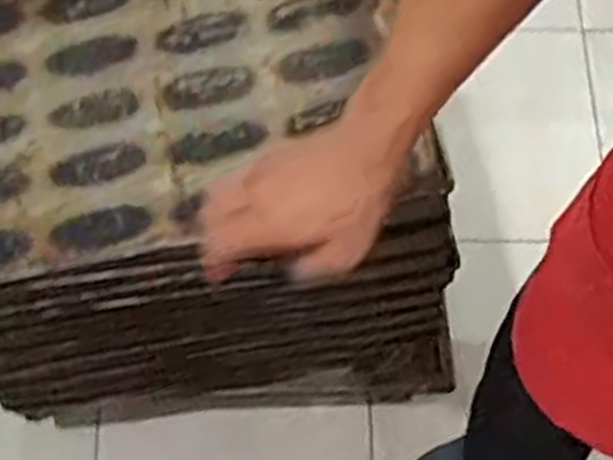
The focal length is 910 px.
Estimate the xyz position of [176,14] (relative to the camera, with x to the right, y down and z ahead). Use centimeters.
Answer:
(-12.7, -21.0, 88.9)

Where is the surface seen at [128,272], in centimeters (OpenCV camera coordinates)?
(-15.4, 3.6, 78.2)

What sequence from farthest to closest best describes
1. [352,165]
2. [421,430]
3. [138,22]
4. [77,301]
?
[421,430] > [138,22] > [77,301] > [352,165]

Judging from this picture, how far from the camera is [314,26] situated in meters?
0.874

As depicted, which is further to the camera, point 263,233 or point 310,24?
point 310,24

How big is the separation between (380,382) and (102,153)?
56.6cm

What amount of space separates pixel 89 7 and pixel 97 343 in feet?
1.132

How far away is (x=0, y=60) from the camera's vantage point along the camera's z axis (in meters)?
0.900

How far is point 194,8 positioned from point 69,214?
0.778 ft

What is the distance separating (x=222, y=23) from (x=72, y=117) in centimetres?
17.1

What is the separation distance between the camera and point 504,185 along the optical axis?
1.575 meters

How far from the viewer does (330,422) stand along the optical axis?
52.58 inches

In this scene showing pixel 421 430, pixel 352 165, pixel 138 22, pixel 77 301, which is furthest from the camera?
pixel 421 430

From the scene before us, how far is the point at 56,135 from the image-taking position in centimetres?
85.2

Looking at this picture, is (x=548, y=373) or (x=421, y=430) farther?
(x=421, y=430)

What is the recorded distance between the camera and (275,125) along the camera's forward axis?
33.02 inches

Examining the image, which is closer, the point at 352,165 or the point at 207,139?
the point at 352,165

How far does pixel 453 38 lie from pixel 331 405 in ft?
2.864

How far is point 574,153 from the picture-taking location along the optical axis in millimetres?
1575

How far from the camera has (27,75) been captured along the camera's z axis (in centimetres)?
89.1

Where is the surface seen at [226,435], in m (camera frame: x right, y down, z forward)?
(-0.118, 0.302, 1.326)

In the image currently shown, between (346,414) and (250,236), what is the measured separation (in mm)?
769

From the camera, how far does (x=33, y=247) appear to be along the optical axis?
81.9cm
